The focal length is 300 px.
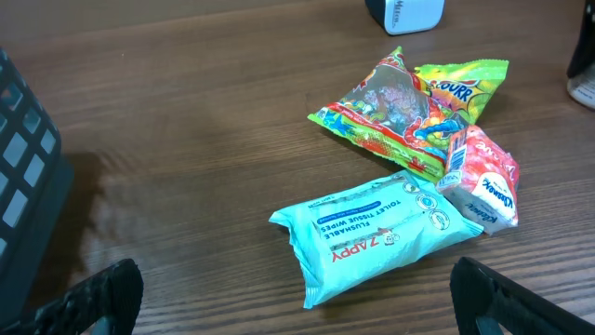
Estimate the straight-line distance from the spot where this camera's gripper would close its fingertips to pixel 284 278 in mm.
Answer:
136

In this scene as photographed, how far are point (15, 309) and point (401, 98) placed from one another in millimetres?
346

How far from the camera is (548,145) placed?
288 mm

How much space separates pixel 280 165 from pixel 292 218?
0.081 meters

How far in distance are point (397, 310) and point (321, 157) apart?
14.9 centimetres

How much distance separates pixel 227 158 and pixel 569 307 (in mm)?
291

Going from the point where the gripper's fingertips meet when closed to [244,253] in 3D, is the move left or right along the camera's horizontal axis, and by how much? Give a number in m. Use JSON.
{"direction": "left", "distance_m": 0.042}

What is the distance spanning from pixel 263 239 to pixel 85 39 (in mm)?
510

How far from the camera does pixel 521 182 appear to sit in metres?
0.262

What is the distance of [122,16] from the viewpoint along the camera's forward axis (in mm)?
560

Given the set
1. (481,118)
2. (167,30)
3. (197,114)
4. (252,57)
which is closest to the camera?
(481,118)

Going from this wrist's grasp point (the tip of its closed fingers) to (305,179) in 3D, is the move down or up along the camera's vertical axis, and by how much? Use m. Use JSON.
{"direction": "up", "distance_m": 0.024}

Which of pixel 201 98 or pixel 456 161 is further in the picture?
pixel 201 98

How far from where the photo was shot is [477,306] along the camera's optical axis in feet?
0.261

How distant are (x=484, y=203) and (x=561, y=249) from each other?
7.6 centimetres

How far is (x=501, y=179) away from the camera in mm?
213

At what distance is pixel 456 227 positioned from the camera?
204 millimetres

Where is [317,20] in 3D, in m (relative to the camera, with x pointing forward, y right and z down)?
(0.498, 0.032, -0.245)

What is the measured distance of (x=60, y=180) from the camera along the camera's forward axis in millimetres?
275

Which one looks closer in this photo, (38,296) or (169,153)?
(38,296)

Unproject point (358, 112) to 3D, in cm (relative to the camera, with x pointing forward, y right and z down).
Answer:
(29.8, 6.0, -5.5)

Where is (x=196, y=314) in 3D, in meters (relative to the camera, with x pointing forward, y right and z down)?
(0.210, -0.071, 0.103)

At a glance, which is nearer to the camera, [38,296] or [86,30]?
[38,296]

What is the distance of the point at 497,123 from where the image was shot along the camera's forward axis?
1.025 ft

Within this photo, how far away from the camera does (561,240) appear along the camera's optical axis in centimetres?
22.6

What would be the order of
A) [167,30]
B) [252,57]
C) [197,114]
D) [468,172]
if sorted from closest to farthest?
[468,172], [197,114], [252,57], [167,30]

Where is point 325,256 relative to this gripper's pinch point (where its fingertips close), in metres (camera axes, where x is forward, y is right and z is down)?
(0.100, 0.019, 0.023)
